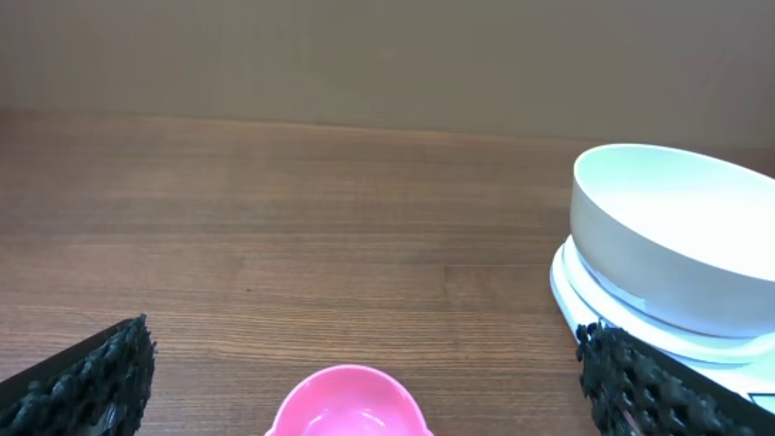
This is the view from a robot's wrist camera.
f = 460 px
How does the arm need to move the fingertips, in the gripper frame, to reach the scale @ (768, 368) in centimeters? Right: 24.3 centimetres; down: 15.6 centimetres; forward: 13.5 centimetres.
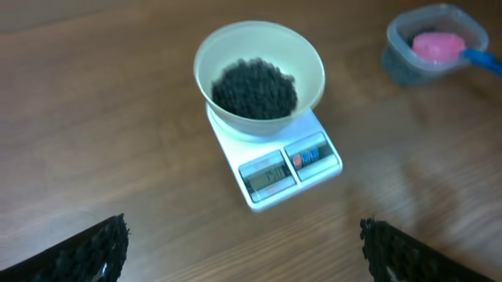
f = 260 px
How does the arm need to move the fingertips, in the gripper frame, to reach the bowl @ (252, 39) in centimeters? Right: 0.0 centimetres; up: 4.2 centimetres; forward: 33.8 centimetres.
